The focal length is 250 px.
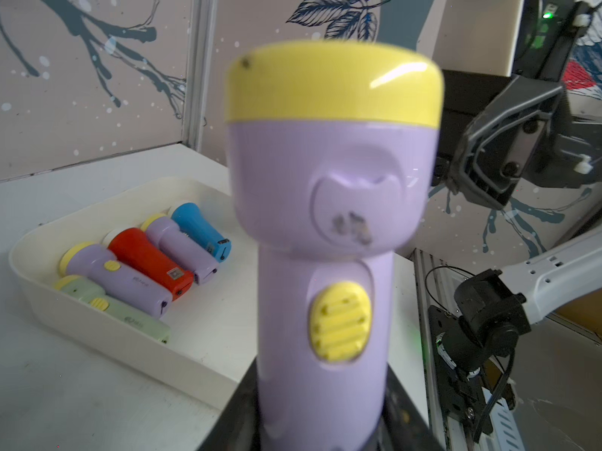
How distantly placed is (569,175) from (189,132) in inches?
32.62

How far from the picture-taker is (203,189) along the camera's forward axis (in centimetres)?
45.0

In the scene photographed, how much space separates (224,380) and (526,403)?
46.9cm

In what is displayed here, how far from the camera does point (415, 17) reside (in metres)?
0.49

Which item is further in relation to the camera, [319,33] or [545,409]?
[319,33]

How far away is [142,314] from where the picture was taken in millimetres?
283

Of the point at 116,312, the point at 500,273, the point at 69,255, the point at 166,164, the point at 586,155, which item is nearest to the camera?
the point at 586,155

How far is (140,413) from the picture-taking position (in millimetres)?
249

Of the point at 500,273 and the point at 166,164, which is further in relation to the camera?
the point at 166,164

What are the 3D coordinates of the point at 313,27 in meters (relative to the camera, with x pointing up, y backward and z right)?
(0.417, -0.562, 0.031)

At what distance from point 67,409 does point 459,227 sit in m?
0.74

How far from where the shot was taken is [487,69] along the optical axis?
0.475 ft

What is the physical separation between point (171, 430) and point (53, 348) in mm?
142

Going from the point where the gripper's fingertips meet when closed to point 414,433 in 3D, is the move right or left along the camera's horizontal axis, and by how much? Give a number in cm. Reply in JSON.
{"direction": "right", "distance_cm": 2.1}

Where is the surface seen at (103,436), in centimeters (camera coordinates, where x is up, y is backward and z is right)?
(-16.8, -23.1, -16.7)

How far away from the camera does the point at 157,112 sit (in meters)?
0.67

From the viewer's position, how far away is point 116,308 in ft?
0.91

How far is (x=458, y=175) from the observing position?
0.10 meters

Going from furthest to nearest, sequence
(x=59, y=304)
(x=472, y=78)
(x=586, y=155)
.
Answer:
(x=59, y=304) > (x=586, y=155) > (x=472, y=78)

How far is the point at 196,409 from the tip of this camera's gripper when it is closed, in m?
0.23

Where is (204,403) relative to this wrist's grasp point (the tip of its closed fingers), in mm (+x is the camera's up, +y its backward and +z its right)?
(-121, -174, -104)

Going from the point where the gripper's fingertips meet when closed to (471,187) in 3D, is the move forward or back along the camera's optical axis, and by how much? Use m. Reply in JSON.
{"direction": "forward", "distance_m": 0.018}

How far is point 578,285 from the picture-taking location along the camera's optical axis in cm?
29.7

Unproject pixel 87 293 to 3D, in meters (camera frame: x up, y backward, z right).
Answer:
(-0.065, -0.277, -0.218)

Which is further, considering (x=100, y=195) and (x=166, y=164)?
(x=166, y=164)

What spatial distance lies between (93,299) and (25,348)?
68mm

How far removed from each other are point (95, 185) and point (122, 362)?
13.43 inches
